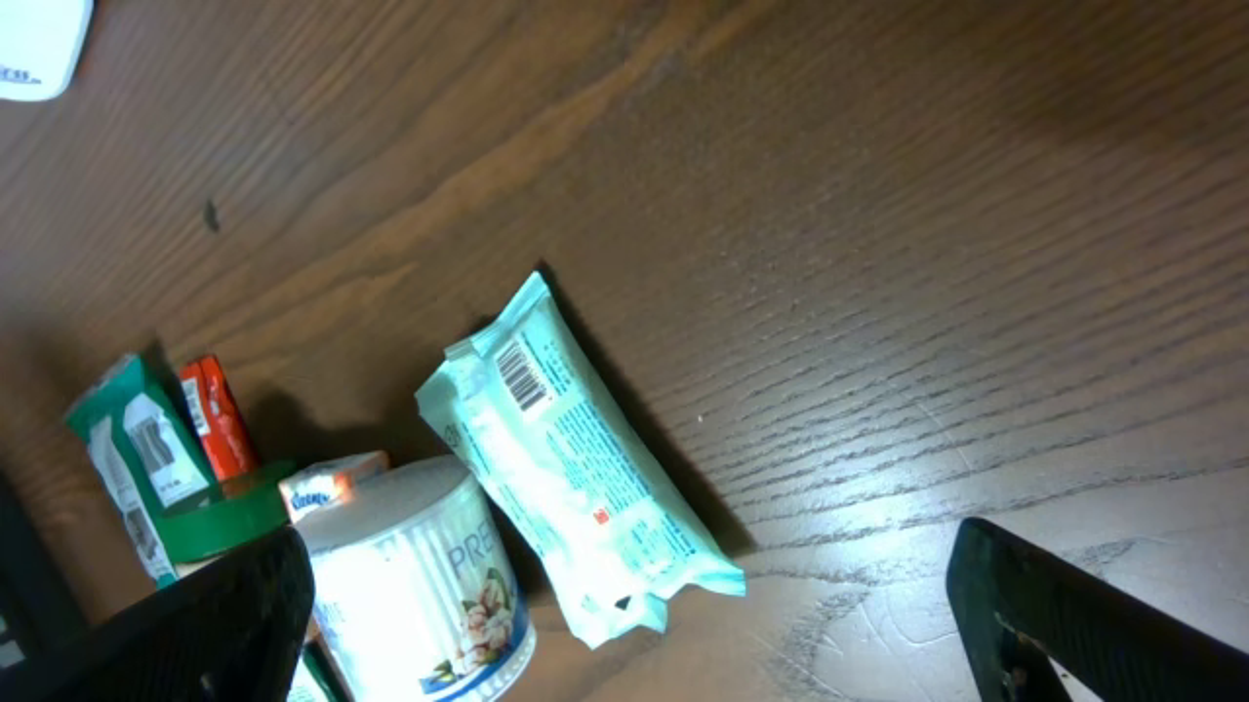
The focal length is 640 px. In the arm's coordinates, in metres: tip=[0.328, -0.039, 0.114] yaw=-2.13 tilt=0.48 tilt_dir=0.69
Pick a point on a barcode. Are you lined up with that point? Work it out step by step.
Barcode: at (522, 381)
Spot straight below the gripper: (792, 360)
Offset right in the image ≈ -0.093 m
Offset up in the image ≈ -0.017 m
Image right, in the arm's axes = (cos(yaw), sin(yaw)) = (cos(-2.13), sin(-2.13)) = (-0.531, -0.848)
Image up, in the arm's axes = (-sin(yaw), cos(yaw)) = (0.848, -0.531)
Move = offset right * image right + offset up * image up = -0.093 * (-0.531, -0.848) + (-0.017) * (0.848, -0.531) = (0.035, 0.088) m
New position = tip + move = (0.328, -0.039) + (0.035, 0.088) = (0.363, 0.049) m
Length of the move = sqrt(0.035^2 + 0.088^2) = 0.095 m
Lined up (within 0.02 m)? 0.095 >= 0.02, so no
